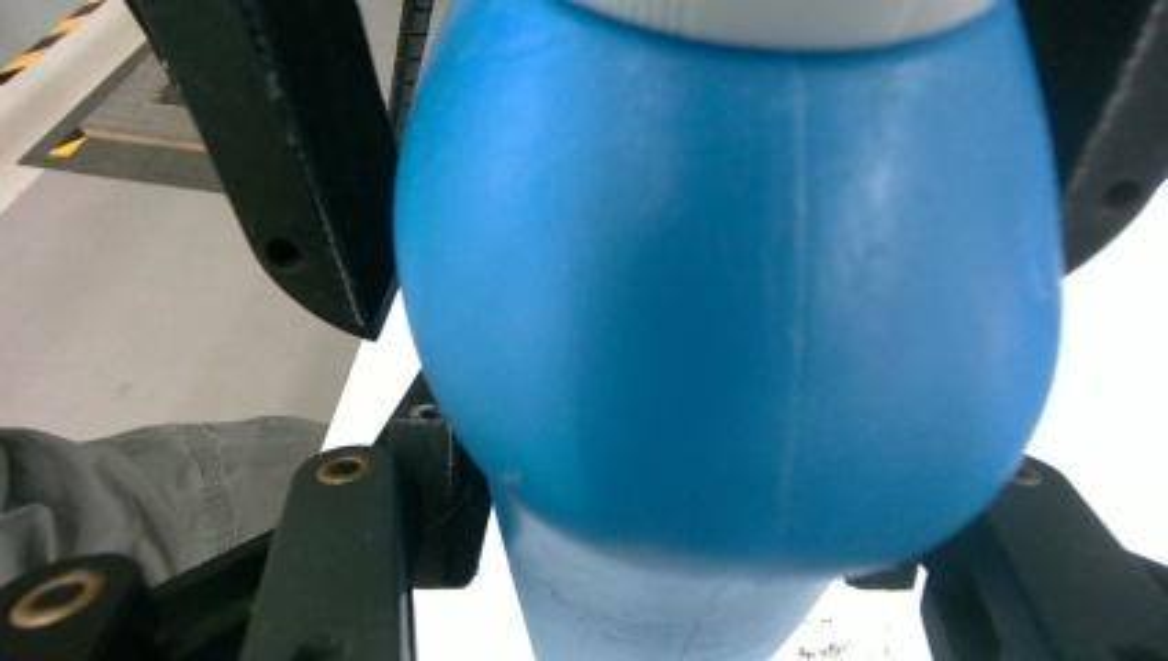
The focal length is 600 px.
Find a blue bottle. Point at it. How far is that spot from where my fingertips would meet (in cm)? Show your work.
Where the fingertips would meet: at (630, 365), depth: about 11.2 cm
Blue bottle: at (731, 257), depth: about 4.7 cm
Ahead = object depth - fingertip depth = 4.7 - 11.2 = -6.5 cm
Right of the fingertips: about 0.3 cm
Down from the fingertips: about -1.2 cm
Distance = sqrt(ahead^2 + right^2 + down^2) = sqrt((-6.5)^2 + 0.3^2 + (-1.2)^2) = 6.6 cm
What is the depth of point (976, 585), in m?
0.064
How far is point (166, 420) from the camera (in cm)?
101.9
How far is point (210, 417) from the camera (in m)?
1.023
